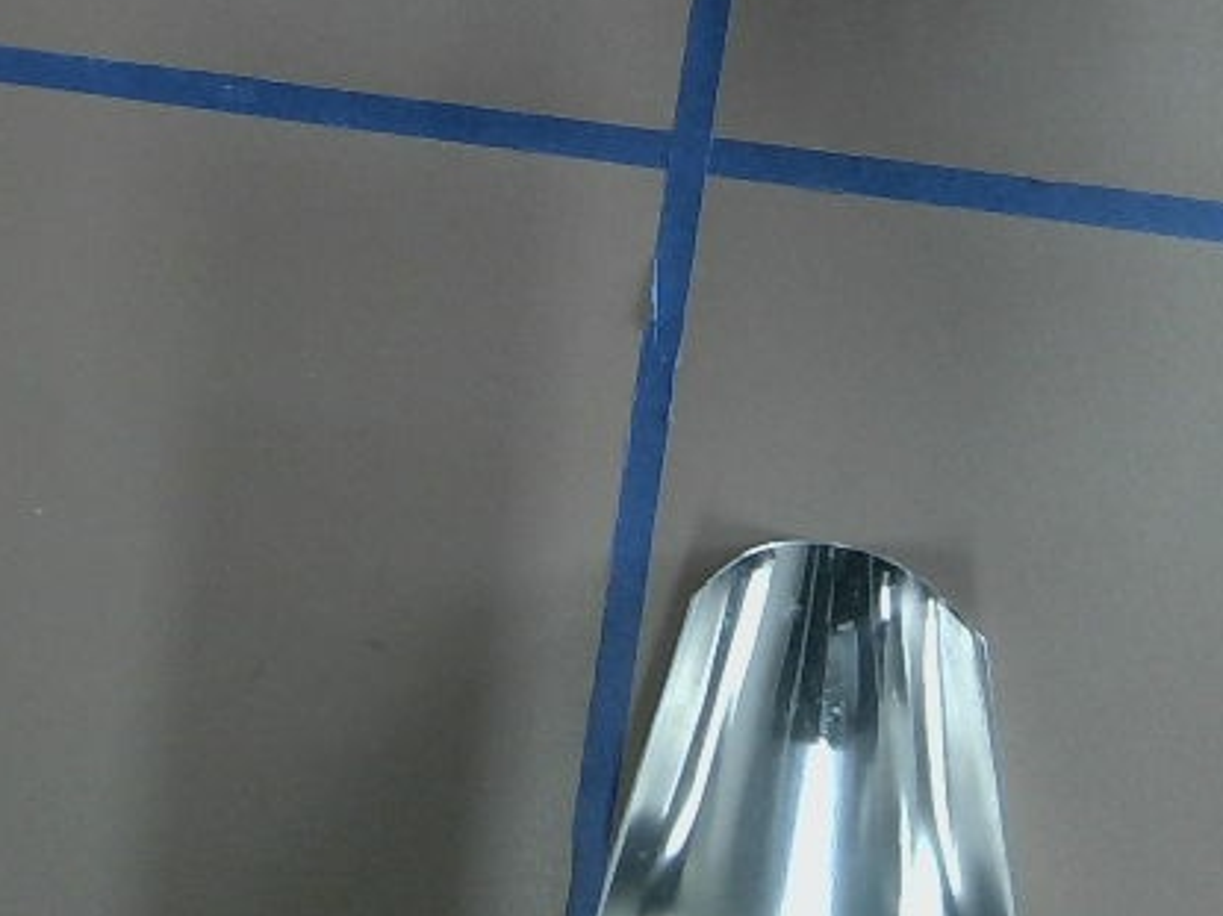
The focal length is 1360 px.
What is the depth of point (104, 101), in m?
0.36
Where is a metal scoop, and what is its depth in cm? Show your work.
Location: (808, 843)
Endpoints: (640, 765), (994, 765)
Size in the image = 994 - 640 = 354 px
Actual size: about 8.5 cm
Distance from the camera = focal length * actual size / size in the image = 1360 * 8.5 / 354 = 32.7 cm
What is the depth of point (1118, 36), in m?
0.34
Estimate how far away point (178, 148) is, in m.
0.36
